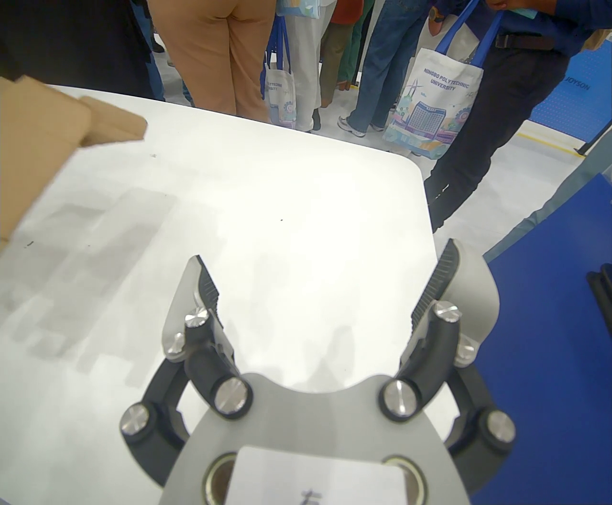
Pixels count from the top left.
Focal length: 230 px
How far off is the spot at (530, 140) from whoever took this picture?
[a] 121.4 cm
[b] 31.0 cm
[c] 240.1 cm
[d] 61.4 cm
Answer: c
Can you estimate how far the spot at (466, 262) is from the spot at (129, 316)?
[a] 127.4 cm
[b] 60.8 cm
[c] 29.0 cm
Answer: c
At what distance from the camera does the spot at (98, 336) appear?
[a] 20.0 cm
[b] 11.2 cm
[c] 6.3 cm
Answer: a
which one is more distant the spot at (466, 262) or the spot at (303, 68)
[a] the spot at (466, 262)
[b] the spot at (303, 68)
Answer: b
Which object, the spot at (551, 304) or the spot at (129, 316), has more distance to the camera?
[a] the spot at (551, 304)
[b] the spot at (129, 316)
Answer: a
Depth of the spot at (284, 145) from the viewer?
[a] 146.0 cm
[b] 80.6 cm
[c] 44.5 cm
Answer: c
